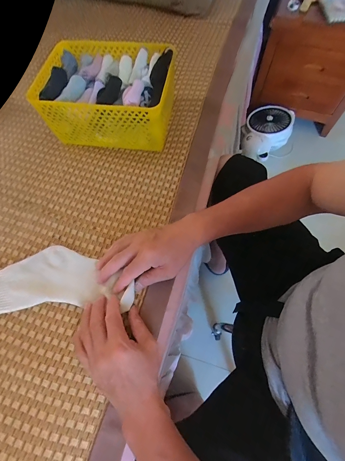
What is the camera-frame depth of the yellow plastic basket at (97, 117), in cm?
52.6
